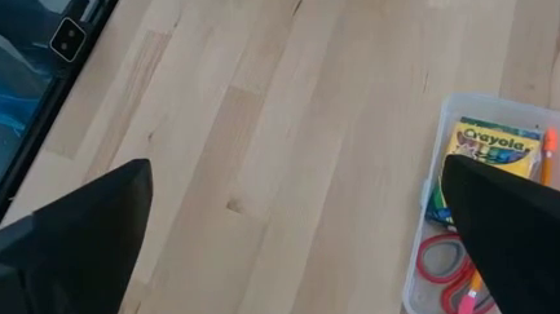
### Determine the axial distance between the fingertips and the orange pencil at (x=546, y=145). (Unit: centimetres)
27.3

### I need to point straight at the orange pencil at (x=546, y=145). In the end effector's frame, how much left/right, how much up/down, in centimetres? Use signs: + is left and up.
-26.7, -12.1

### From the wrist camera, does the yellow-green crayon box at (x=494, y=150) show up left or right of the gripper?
right

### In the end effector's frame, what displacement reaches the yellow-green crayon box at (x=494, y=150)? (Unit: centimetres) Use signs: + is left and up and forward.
-20.0, -11.3, 24.6

